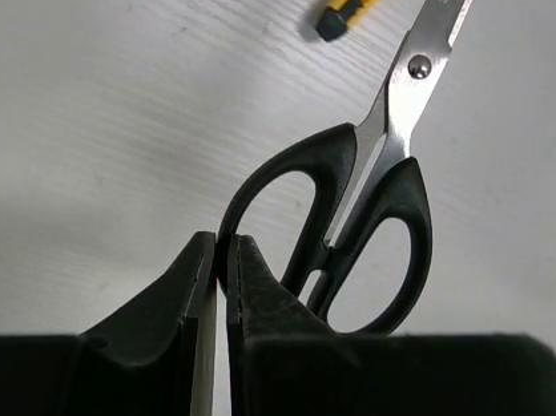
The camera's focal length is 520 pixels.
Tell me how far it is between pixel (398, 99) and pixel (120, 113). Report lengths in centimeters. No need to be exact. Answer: 11 cm
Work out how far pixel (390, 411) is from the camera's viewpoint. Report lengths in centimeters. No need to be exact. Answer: 3 cm
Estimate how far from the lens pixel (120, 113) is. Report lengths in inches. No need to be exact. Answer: 8 in
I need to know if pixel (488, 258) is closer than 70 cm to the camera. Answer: yes
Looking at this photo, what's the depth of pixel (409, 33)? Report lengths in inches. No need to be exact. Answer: 6 in
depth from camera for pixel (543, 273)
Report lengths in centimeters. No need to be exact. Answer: 32 cm
